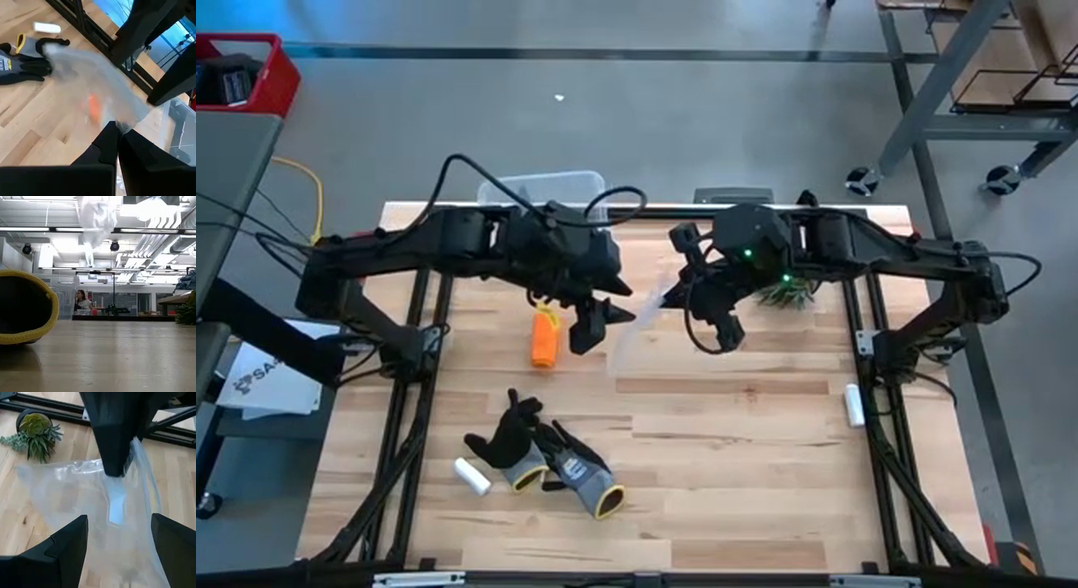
- In 3D, how far are the fingertips from the bag at pixel column 93, row 501? Answer in a sentence.
- The bag at pixel column 93, row 501 is 37.8 cm away.
